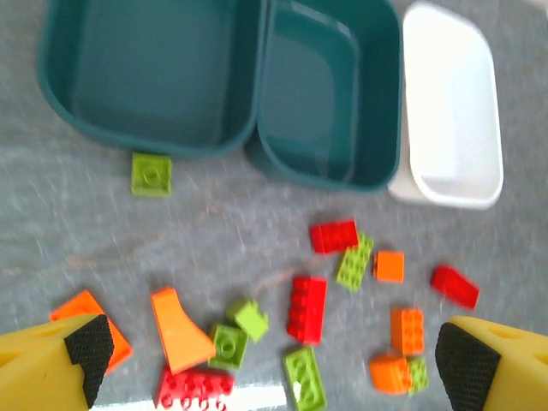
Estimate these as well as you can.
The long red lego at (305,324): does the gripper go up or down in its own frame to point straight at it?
You'd move down.
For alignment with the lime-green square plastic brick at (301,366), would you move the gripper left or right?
That's right.
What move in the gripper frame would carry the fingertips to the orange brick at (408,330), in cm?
Move the gripper 15.7 cm to the right, 22.9 cm down and 22.2 cm forward.
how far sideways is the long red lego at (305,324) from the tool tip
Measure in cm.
Should be 3.0 cm to the right.
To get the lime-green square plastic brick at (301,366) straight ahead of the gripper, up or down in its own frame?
You'd move down.
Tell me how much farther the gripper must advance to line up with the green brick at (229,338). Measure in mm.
Roughly 152 mm ahead of the tips.
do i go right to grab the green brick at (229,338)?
Nope
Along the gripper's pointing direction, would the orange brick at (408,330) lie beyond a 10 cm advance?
Yep
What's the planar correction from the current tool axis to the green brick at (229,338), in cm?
To line the gripper up with the green brick at (229,338) in its own frame, it should move 4.0 cm to the left and 16.8 cm down.
